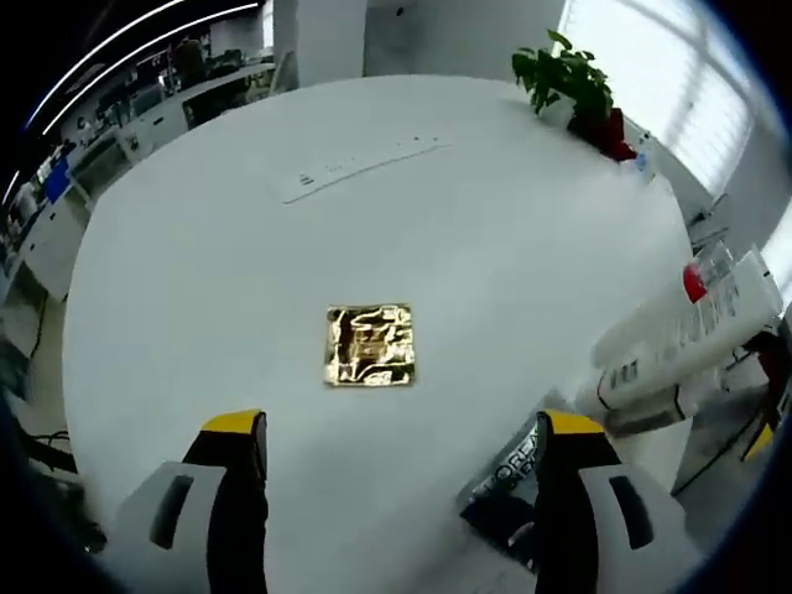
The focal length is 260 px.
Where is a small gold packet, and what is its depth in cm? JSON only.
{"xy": [369, 352], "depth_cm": 18.3}
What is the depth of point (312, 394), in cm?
16.3
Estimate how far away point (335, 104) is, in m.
0.472
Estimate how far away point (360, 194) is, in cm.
27.8
